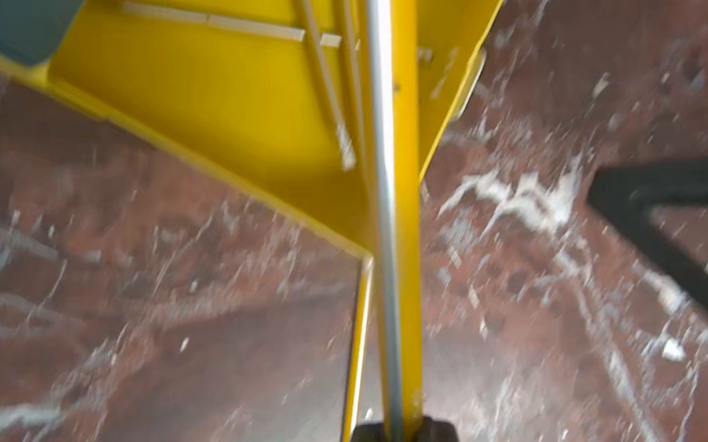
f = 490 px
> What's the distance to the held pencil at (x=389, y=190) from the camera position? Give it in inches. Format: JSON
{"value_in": 2.9}
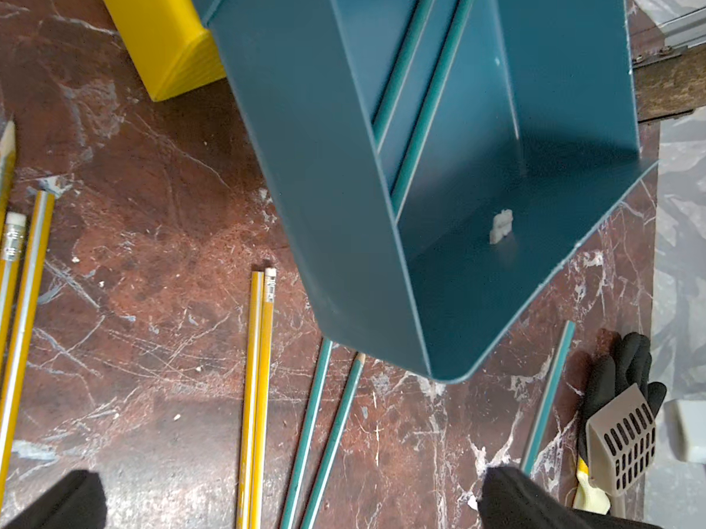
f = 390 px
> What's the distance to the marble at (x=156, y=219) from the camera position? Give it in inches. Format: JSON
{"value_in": 7.6}
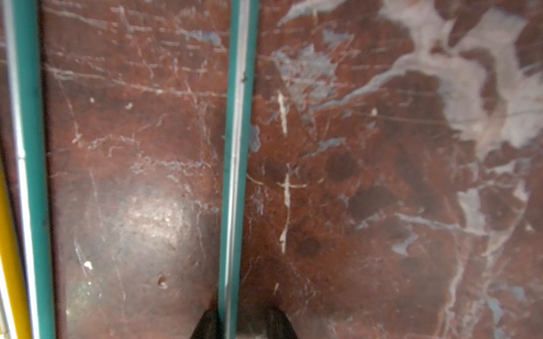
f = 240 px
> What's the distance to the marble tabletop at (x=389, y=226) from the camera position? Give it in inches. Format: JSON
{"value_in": 3.5}
